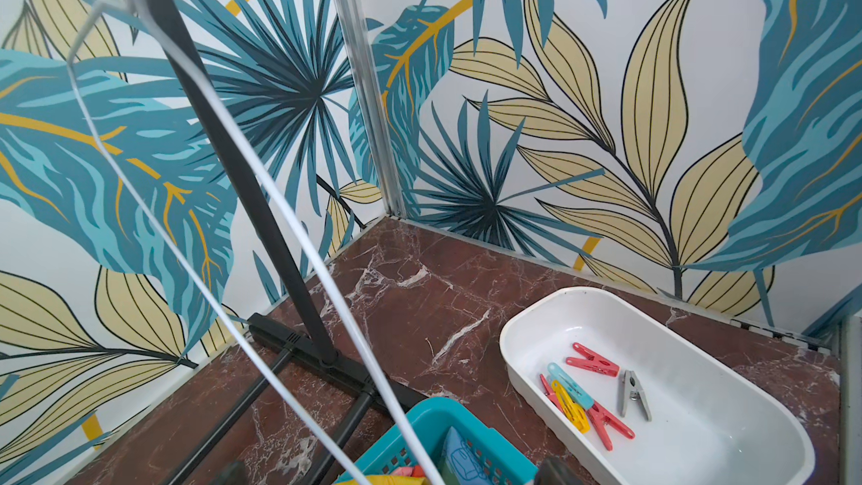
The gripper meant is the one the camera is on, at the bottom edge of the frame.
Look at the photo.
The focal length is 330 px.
Question: The teal plastic clothespin at x=557, y=374 — how far ahead of the fingertips along the approach axis in cm? Use a full sentence.
Answer: The fingertips would come level with the teal plastic clothespin at x=557, y=374 after a forward move of 24.2 centimetres.

Question: Is the red clothespin at x=597, y=363 leftward or rightward of the gripper? Use a full sentence.
Answer: With respect to the fingers, the red clothespin at x=597, y=363 is located on the right.

Question: What advance is still needed to bring the fingertips level with the white tub at x=709, y=467 in cm? Use a full sentence.
Answer: The forward offset of the white tub at x=709, y=467 from the gripper's fingertips along the tool axis is 15.2 centimetres.

Question: In which direction and by how much should the end effector translate sideways to align with the white tub at x=709, y=467 in cm? Use a full sentence.
Answer: The left/right gap between the gripper fingers and the white tub at x=709, y=467 measures 31.1 centimetres to the right.

